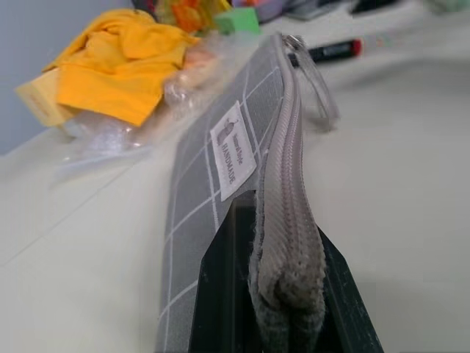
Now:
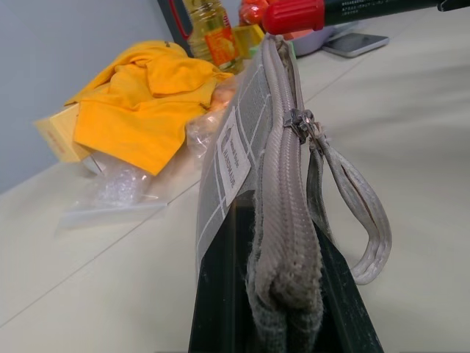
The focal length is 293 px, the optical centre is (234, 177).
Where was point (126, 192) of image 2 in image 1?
[114, 142]
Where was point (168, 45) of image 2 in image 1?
[137, 13]
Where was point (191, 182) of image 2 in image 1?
[171, 130]
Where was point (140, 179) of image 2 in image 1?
[125, 131]
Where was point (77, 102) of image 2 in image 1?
[57, 66]
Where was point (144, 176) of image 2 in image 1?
[128, 129]
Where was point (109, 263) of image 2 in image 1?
[108, 196]
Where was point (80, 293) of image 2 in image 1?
[86, 218]
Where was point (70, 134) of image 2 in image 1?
[54, 96]
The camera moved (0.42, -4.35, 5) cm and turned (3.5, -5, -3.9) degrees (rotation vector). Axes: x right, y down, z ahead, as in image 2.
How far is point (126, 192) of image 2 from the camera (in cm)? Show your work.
In image 1: (114, 142)
Lens distortion: small
Corrected for the turn = (114, 142) rotated by (-3.5, 5, 3.9) degrees = (145, 154)
Parallax in y = 154 - 192 = -38 px
Pixels from centre = 154 - 177 = -23 px
Depth = (focal length * move down - pixels from centre * move ahead) / parallax = (293 * (-4.35) - (-23) * 5) / (-38) = (-1274.55 - (-115)) / (-38) = -1159.55 / (-38) = 30.5 cm
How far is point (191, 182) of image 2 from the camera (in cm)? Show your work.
In image 1: (171, 130)
Lens distortion: small
Corrected for the turn = (171, 130) rotated by (-3.5, 5, 3.9) degrees = (200, 146)
Parallax in y = 146 - 182 = -36 px
Pixels from centre = 146 - 177 = -31 px
Depth = (focal length * move down - pixels from centre * move ahead) / parallax = (293 * (-4.35) - (-31) * 5) / (-36) = (-1274.55 - (-155)) / (-36) = -1119.55 / (-36) = 31.1 cm
